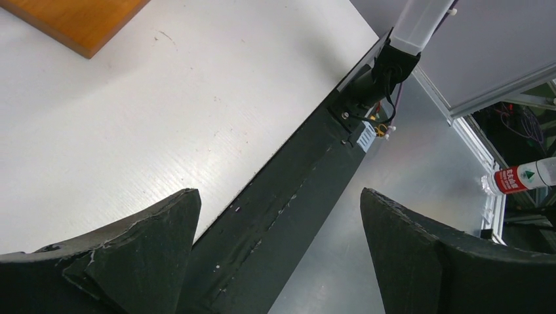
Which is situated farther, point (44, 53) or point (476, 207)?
point (476, 207)

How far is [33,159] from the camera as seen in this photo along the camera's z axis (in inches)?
11.23

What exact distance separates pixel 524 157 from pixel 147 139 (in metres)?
2.702

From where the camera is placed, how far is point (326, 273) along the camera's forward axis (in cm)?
42.6

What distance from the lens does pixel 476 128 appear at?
891 mm

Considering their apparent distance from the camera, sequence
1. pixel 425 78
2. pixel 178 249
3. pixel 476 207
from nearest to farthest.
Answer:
pixel 178 249, pixel 476 207, pixel 425 78

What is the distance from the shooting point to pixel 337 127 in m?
0.535

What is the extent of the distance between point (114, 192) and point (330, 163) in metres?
0.328

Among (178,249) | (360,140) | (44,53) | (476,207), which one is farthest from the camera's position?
(476,207)

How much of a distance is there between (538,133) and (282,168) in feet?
8.243

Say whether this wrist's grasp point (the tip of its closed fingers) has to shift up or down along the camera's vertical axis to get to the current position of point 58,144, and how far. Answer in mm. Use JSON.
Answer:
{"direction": "up", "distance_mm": 34}

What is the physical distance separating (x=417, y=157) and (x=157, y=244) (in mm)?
652

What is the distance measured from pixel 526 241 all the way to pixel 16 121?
3.252 metres

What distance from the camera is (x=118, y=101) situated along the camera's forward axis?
0.345 metres

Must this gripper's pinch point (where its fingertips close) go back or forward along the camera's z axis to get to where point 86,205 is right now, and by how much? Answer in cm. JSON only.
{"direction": "forward", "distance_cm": 14.7}

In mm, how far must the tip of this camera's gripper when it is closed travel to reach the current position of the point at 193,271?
237

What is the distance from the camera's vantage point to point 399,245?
0.099m

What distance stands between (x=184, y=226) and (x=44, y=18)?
1.128 feet

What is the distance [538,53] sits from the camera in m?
0.625

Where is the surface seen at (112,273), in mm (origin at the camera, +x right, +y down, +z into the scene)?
(-45, 30, 74)

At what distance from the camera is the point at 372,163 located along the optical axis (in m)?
0.559

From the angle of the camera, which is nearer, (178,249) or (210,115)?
(178,249)

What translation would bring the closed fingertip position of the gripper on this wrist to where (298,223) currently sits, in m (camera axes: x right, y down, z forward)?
(0.026, 0.077, 0.278)

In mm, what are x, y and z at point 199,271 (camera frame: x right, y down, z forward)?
(-98, 133, 335)

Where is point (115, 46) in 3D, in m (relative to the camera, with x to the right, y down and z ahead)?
(-0.216, -0.146, 0.363)

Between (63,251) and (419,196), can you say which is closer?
(63,251)

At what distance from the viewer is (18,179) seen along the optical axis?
275 millimetres
